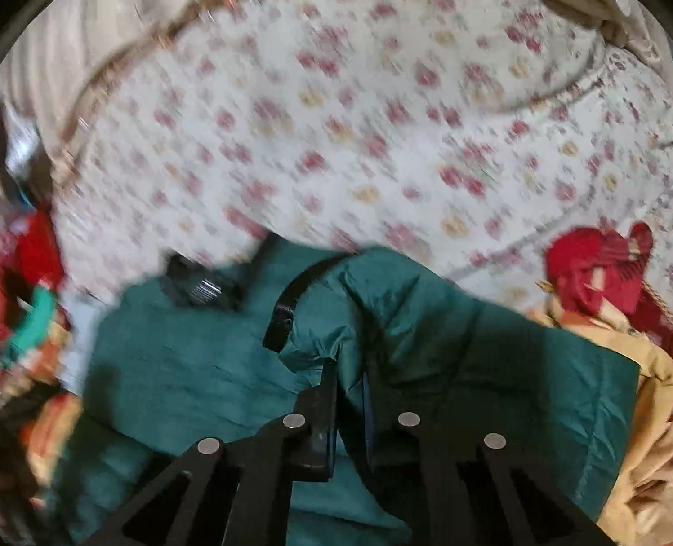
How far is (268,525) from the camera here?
37mm

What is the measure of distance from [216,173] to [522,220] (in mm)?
374

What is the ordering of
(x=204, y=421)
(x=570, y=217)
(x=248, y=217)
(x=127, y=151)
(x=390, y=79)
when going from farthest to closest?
(x=127, y=151)
(x=248, y=217)
(x=390, y=79)
(x=570, y=217)
(x=204, y=421)

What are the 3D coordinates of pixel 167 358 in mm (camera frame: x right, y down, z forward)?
(-166, 81, 226)

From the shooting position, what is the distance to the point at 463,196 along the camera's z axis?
0.261m

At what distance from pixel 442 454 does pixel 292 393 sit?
14.8cm

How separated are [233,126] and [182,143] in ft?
0.317

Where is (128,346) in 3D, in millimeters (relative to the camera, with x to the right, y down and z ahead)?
(-253, 83, 257)

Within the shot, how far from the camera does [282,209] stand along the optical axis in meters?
0.318

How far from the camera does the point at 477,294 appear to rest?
0.866 ft

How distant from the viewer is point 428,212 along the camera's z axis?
27.2cm

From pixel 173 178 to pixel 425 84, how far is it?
37.1cm

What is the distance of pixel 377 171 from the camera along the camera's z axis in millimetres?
291

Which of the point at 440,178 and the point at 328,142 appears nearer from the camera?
the point at 440,178

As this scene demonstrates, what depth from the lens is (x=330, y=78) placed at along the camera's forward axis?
273mm

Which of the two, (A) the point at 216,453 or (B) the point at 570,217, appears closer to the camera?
(A) the point at 216,453

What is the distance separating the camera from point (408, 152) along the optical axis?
284 millimetres

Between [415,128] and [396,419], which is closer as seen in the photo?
[396,419]

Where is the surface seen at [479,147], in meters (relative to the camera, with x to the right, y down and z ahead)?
(0.159, -0.146, 0.261)

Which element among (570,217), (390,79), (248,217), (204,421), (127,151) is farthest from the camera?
(127,151)

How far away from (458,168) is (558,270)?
0.494 ft

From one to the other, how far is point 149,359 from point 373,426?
263 millimetres

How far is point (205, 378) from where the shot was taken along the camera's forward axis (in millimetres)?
206
